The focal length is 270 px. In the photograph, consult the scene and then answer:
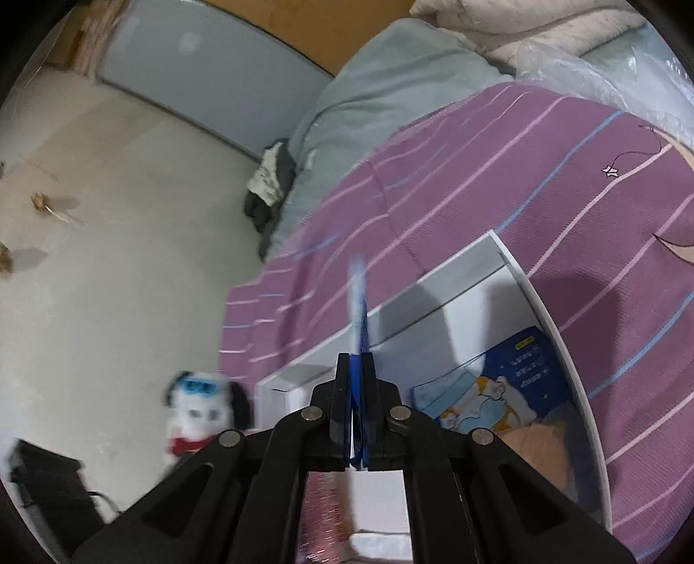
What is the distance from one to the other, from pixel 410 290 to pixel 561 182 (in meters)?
0.12

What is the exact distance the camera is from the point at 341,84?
1.631 feet

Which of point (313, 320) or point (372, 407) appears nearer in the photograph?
point (372, 407)

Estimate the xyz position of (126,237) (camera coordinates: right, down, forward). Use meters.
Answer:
(-0.513, -0.121, 0.432)

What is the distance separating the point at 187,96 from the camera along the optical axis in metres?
0.61

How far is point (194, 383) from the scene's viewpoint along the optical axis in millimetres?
140

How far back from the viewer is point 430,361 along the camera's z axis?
0.17 meters

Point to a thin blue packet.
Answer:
[358,304]

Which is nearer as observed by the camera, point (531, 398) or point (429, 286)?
point (531, 398)

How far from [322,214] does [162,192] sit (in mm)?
563

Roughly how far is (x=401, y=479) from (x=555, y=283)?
0.16 metres

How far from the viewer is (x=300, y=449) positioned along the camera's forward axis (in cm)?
6.3

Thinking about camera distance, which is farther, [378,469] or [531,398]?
[531,398]

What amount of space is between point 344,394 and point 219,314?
0.56 m

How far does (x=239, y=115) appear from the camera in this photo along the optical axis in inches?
28.62

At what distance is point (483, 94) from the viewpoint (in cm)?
22.2

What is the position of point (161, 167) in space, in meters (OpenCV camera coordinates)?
(-0.557, -0.358, 0.563)

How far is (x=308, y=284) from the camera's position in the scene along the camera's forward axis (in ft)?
0.93
